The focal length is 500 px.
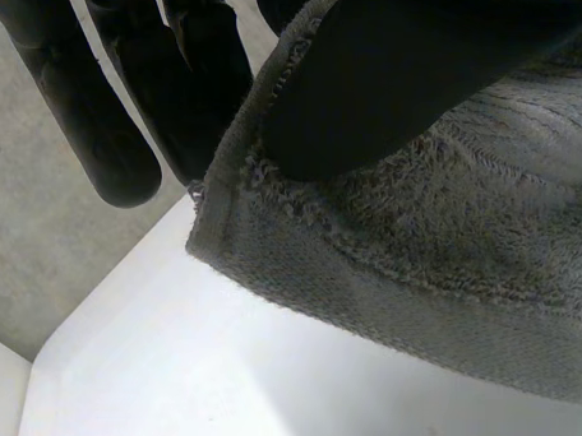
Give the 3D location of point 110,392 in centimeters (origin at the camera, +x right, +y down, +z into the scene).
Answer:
(-16.0, 15.4, 43.8)

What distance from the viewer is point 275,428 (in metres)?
0.27

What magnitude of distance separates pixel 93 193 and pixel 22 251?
0.402 feet

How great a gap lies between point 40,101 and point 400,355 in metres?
0.58

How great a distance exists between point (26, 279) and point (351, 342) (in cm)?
55.6

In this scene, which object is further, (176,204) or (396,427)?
(176,204)

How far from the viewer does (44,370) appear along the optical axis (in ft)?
2.00

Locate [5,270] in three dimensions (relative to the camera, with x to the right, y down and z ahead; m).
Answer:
(-0.384, 0.072, 0.653)

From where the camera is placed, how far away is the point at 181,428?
0.33 meters

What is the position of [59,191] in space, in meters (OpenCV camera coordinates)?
(-0.313, -0.035, 0.657)

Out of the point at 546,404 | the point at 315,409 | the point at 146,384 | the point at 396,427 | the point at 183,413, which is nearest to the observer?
the point at 546,404

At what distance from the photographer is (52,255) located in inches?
26.48

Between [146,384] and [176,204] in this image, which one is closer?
[146,384]

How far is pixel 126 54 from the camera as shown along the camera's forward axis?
0.13 meters

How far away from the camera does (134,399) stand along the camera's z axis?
398 mm

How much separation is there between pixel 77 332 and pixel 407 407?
0.51 meters

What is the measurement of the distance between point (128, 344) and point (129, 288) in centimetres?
12.7

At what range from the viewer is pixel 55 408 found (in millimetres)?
497

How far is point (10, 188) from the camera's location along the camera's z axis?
2.078 feet

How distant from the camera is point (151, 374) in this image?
407 millimetres

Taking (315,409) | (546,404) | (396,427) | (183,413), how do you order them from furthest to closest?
(183,413)
(315,409)
(396,427)
(546,404)

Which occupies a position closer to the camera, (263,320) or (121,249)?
(263,320)

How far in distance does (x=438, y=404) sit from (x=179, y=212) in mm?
518
